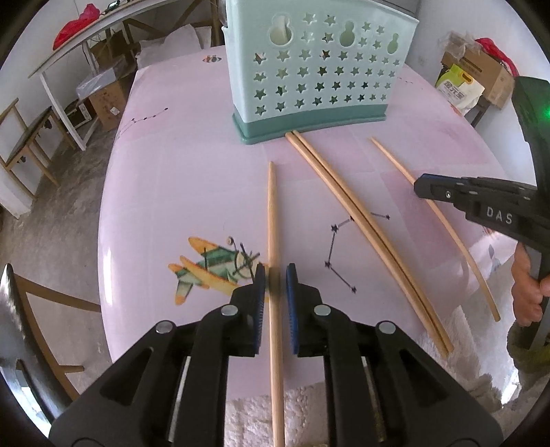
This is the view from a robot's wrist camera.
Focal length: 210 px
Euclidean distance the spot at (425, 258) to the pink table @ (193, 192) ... 20.0 cm
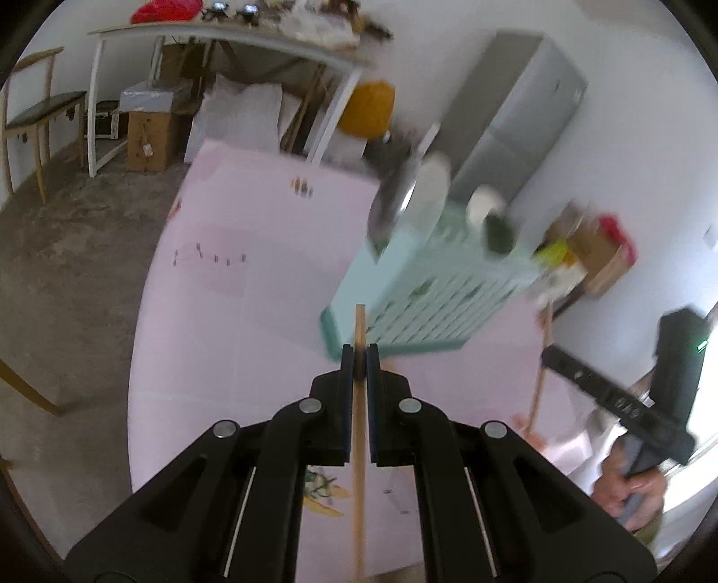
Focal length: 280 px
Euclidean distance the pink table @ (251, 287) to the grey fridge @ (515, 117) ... 200.0 cm
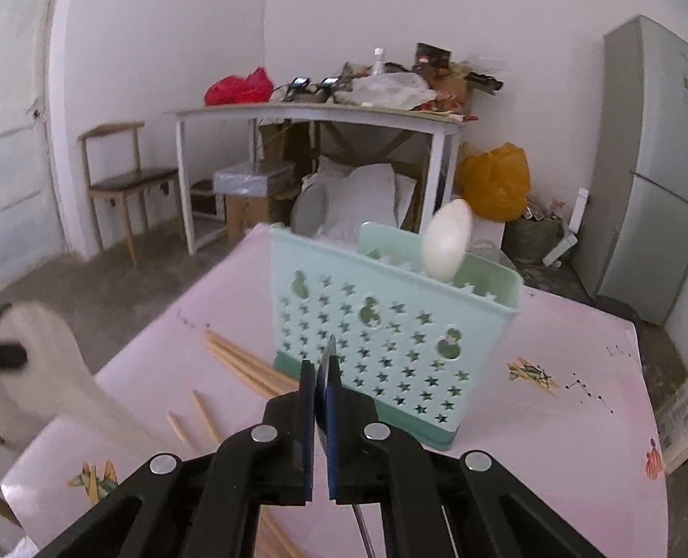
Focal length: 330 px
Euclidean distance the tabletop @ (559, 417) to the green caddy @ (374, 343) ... 23.5 cm
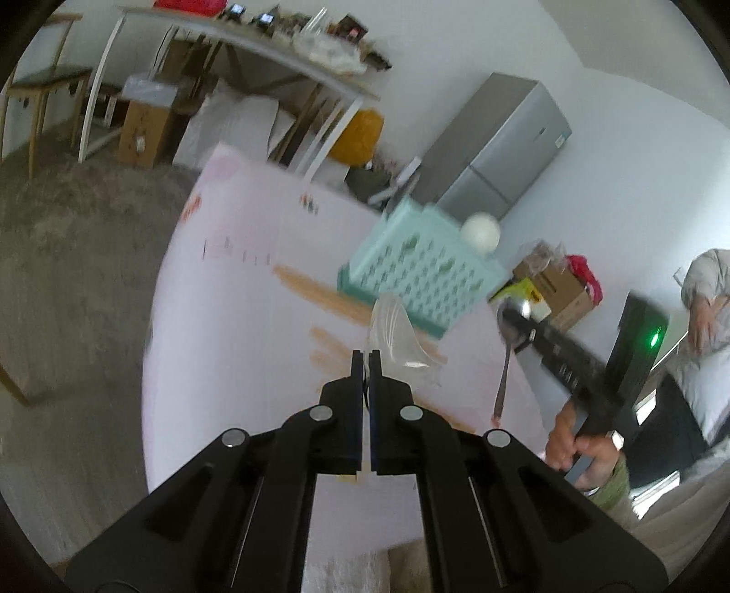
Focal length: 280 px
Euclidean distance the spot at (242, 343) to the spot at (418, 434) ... 19.1 cm
